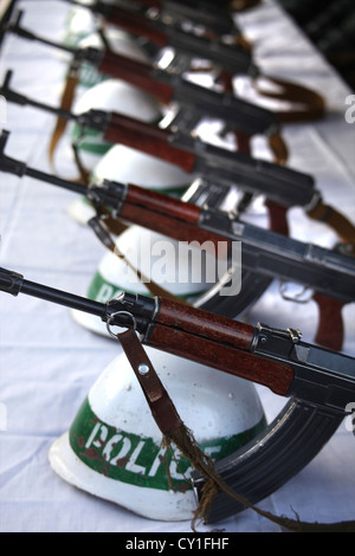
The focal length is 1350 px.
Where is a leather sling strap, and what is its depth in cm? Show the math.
Location: (150, 383)
Edge pixels: (126, 331), (172, 430)
Size in pixels = sqrt((172 - 126)**2 + (430 - 331)**2) = 109 px
True size ~ 14.0 cm
Depth = focal length * true size / size in pixels = 1350 * 14.0 / 109 = 173.4 cm
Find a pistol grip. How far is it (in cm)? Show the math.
Location: (329, 323)
Edge pixels: (326, 296), (333, 350)
Size in pixels = sqrt((333 - 326)**2 + (350 - 296)**2) = 54 px
True size ~ 9.3 cm
Depth = focal length * true size / size in pixels = 1350 * 9.3 / 54 = 232.5 cm
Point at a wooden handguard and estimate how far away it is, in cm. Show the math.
Location: (217, 346)
Edge pixels: (156, 317), (291, 381)
Size in pixels = sqrt((291 - 156)**2 + (381 - 317)**2) = 149 px
True size ~ 19.4 cm
Depth = focal length * true size / size in pixels = 1350 * 19.4 / 149 = 175.8 cm
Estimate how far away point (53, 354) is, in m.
2.185
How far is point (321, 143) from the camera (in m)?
3.270
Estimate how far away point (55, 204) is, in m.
2.725
